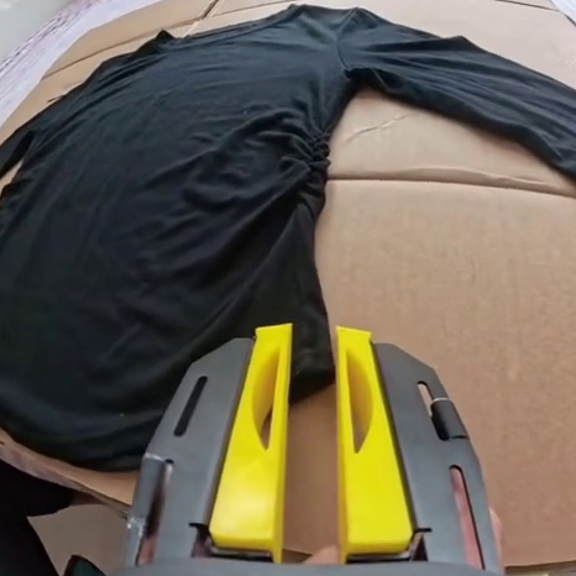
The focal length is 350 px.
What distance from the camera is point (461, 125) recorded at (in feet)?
1.343

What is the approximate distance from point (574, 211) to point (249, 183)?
386 mm

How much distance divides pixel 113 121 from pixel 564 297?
773mm

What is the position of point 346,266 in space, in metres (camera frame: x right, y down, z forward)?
(0.059, -0.022, 0.346)

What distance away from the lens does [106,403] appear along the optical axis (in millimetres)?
339

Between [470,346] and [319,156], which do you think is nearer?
[470,346]

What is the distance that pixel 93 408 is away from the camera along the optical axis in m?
0.340

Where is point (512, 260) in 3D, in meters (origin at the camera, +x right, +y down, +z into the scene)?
(0.224, -0.034, 0.310)

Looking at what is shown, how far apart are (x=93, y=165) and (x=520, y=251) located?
2.125ft

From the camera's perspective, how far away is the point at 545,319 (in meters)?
0.274

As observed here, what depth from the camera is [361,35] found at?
1.872 ft

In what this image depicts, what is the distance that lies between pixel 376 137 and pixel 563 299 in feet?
0.965

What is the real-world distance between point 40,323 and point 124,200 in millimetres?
208

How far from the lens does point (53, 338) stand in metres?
0.397

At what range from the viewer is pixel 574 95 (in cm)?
39.4

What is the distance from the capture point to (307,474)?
266mm

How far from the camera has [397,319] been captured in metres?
0.310

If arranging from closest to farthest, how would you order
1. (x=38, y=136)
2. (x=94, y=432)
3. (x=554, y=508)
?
(x=554, y=508) → (x=94, y=432) → (x=38, y=136)

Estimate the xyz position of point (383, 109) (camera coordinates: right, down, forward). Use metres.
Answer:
(0.130, -0.254, 0.452)

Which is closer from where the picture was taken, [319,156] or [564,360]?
[564,360]

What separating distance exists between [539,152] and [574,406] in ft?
1.016

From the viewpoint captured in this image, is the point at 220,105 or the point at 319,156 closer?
the point at 319,156

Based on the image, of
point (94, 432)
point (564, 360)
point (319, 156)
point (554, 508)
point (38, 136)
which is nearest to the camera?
point (554, 508)
